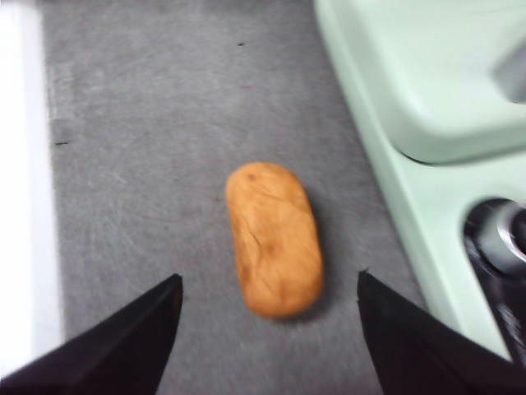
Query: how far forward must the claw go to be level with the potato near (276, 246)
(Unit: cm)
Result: approximately 7.2cm
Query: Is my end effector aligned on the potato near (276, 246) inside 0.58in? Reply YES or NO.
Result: NO
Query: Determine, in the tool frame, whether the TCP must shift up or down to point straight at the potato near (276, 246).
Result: down
